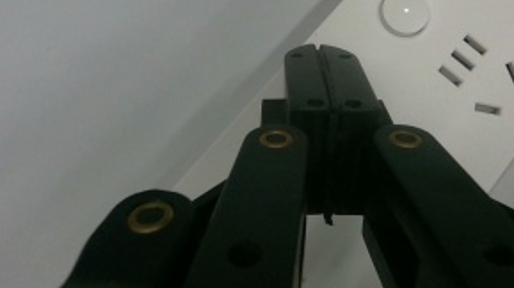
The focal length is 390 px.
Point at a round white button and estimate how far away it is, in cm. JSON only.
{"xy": [406, 9], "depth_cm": 11.9}
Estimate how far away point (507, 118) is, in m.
0.115
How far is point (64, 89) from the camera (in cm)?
14.2
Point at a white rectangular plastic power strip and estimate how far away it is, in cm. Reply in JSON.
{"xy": [484, 73], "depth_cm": 11.8}
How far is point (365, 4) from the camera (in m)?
0.120
